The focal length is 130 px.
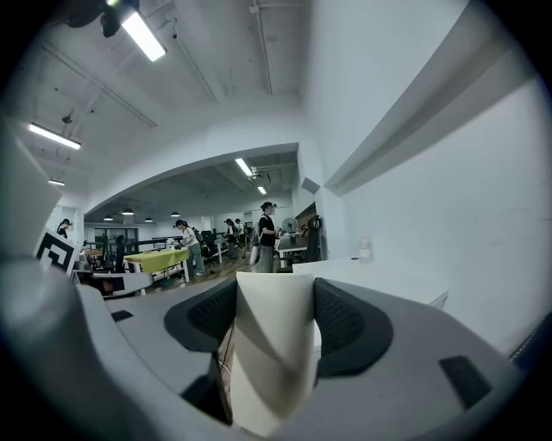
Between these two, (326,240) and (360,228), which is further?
(326,240)

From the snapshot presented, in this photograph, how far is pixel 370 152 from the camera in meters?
0.634

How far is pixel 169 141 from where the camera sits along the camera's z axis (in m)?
1.700

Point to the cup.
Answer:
[272, 354]

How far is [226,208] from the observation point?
5.320m

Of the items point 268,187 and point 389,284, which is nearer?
point 389,284

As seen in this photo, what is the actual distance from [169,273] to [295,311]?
403.3cm

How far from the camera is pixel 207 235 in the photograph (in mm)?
3836

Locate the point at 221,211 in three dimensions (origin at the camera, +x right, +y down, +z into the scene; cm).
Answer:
(-239.1, -35.1, 531.9)

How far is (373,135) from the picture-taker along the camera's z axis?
1.574 feet

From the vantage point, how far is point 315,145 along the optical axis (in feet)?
4.552

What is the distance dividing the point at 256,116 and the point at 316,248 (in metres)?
1.922

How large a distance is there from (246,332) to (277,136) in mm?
1869

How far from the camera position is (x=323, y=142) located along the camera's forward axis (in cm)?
111.6

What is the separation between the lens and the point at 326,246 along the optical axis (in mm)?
1391

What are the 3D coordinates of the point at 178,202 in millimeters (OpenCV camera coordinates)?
(-4651, -792, 5254)

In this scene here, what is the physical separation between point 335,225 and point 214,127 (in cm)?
217.5

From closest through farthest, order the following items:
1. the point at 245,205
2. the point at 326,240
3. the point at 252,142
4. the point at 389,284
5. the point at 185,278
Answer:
the point at 389,284 → the point at 326,240 → the point at 252,142 → the point at 185,278 → the point at 245,205
